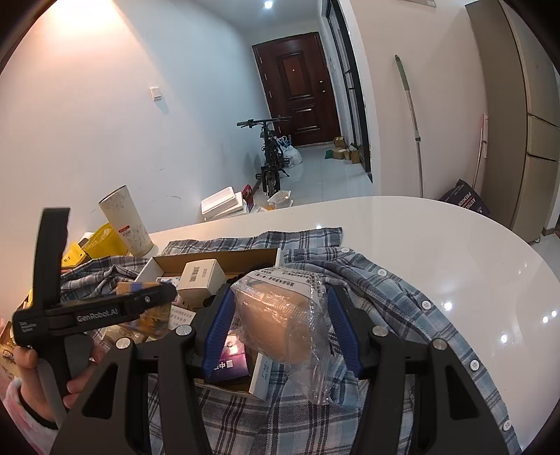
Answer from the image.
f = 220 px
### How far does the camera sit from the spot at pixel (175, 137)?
Maybe 118 centimetres.

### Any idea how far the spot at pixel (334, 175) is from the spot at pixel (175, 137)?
roughly 180 centimetres

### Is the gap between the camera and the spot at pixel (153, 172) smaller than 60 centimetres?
No.

